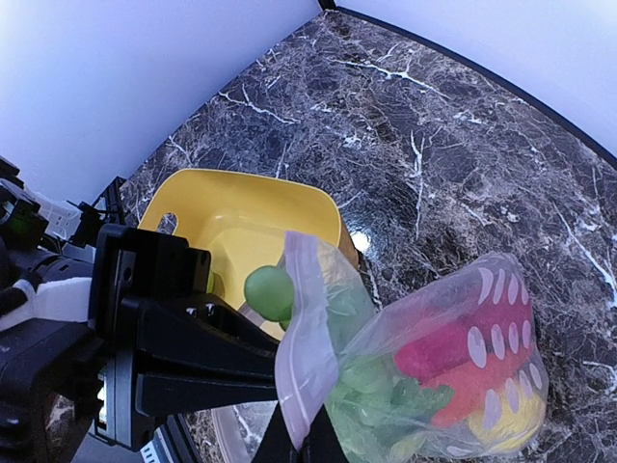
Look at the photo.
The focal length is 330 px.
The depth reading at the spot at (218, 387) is one hundred seventeen millimetres.
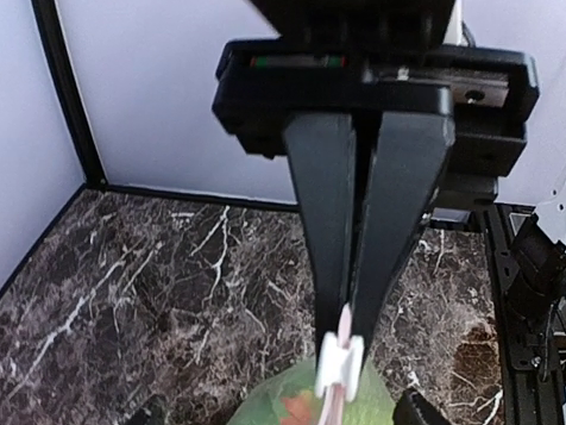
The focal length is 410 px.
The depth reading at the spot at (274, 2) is sixty-seven millimetres.
